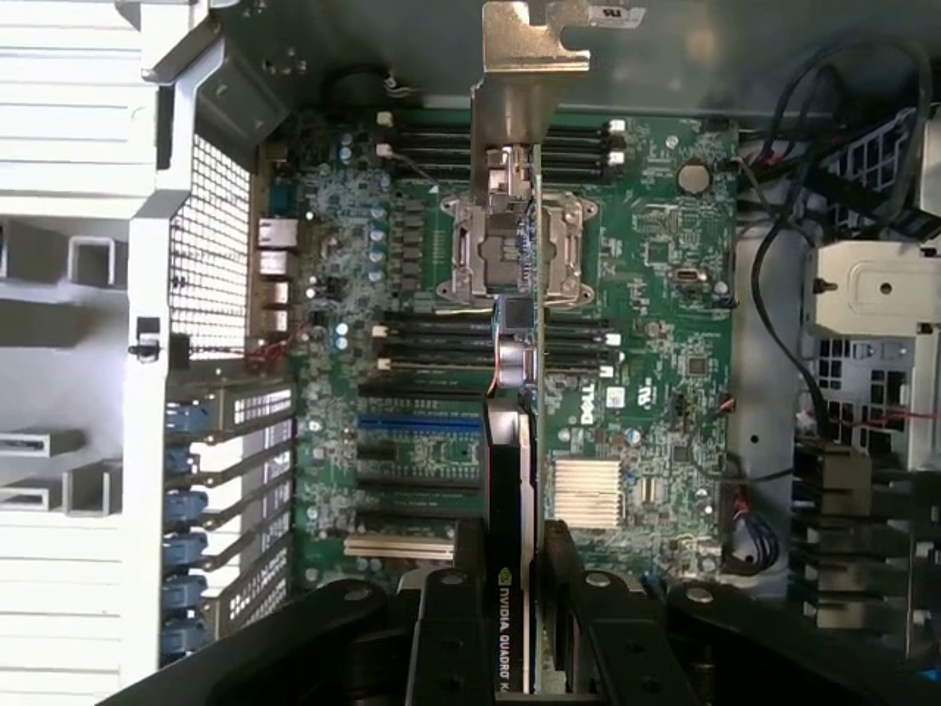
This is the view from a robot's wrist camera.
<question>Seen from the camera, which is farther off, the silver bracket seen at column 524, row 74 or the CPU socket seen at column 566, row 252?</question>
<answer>the CPU socket</answer>
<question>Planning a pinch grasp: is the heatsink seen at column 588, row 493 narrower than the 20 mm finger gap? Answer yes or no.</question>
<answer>no</answer>
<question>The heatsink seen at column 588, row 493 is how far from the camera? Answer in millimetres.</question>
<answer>375 mm</answer>
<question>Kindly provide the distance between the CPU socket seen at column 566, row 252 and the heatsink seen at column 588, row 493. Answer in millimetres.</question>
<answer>156 mm</answer>
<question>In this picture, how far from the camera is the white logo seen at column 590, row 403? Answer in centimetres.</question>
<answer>38.1 cm</answer>
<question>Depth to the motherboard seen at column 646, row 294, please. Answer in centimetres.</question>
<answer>37.9 cm</answer>
